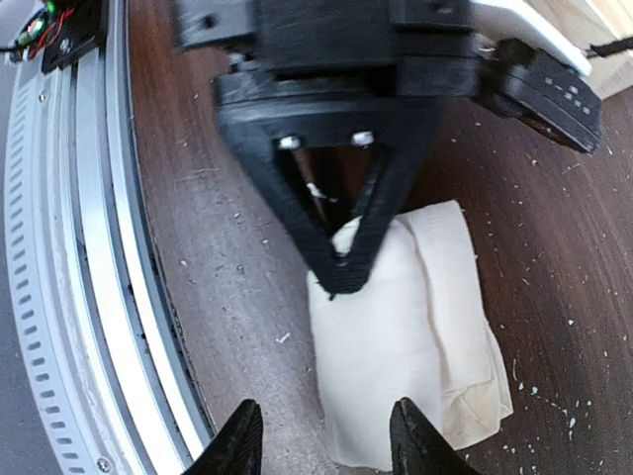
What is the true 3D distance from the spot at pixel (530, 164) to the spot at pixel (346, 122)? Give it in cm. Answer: 13.2 cm.
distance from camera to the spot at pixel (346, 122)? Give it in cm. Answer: 8.7 cm.
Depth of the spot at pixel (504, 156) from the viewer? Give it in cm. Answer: 16.1 cm.
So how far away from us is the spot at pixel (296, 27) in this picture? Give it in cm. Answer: 6.1 cm.
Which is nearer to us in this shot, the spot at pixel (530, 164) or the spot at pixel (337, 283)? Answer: The spot at pixel (337, 283).
